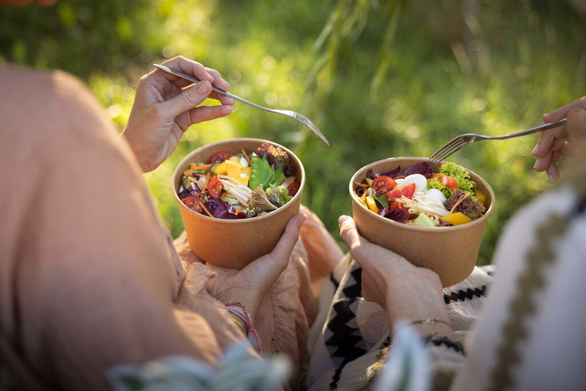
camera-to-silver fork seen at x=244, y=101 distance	595 millimetres
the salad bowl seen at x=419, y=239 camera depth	496 millimetres
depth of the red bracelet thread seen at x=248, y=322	533 millimetres
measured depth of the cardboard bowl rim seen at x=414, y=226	488 millimetres
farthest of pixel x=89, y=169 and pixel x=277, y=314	pixel x=277, y=314
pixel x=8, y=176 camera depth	344 millimetres
